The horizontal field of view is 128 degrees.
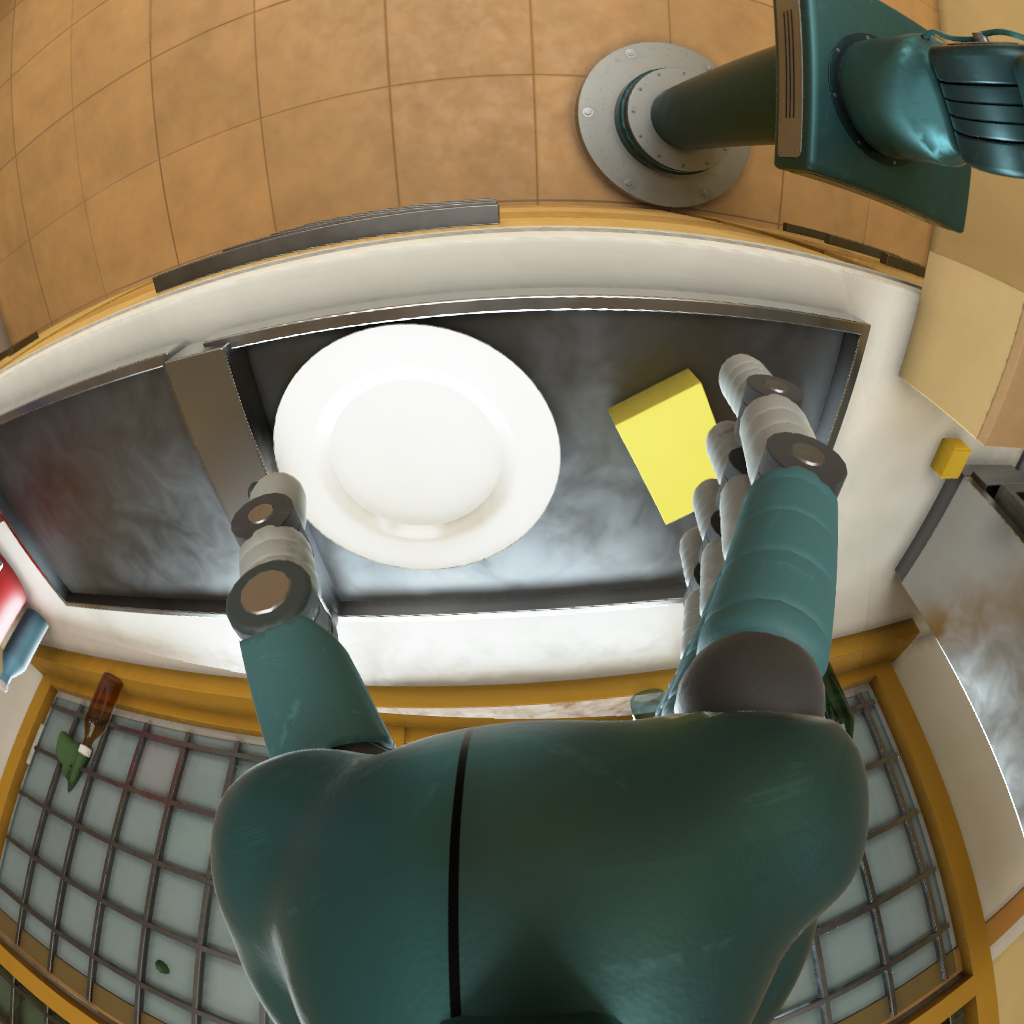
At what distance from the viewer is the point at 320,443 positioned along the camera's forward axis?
0.381 meters

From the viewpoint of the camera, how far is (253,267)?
0.330 metres

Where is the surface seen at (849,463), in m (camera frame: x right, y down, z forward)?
(0.402, -0.058, 0.441)

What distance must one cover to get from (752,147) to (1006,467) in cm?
103.8

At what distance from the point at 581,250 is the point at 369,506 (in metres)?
0.302

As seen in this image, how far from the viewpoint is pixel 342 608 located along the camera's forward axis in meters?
0.529

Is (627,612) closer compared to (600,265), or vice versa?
(600,265)

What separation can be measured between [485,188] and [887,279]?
38.82 inches

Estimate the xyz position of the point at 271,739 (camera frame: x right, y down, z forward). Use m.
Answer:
(-0.045, 0.042, 0.070)

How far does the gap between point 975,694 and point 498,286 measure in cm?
79.3

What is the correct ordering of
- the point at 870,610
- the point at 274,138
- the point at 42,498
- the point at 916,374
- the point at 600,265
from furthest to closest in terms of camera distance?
1. the point at 274,138
2. the point at 870,610
3. the point at 42,498
4. the point at 916,374
5. the point at 600,265

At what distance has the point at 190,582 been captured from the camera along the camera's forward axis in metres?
0.513

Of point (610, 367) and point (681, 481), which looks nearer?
point (610, 367)

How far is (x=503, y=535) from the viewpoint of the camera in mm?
452

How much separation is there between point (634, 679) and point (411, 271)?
25.78 inches

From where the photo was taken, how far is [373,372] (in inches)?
13.31

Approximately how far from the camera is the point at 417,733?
71.0cm

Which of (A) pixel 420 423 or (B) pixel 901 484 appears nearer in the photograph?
(A) pixel 420 423

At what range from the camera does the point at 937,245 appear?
2.989ft

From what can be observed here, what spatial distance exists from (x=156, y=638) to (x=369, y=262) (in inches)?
29.39

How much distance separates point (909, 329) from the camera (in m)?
0.329

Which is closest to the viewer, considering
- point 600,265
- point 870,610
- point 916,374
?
point 600,265

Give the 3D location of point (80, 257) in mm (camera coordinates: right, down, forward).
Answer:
(-1458, -860, 875)
